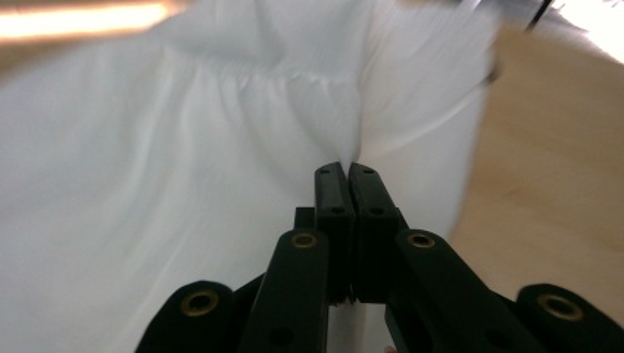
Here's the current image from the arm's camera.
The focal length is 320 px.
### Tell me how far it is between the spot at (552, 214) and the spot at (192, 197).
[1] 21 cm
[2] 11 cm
1

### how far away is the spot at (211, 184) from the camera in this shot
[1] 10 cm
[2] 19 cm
2

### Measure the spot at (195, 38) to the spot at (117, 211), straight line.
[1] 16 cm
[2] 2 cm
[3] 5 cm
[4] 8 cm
1

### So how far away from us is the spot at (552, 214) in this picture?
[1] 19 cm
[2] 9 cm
1

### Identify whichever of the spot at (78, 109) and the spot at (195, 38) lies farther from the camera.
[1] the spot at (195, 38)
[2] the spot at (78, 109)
1

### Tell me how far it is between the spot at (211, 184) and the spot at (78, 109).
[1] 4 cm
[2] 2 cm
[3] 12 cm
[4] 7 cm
3

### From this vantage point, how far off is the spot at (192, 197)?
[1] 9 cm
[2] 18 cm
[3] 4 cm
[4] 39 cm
2

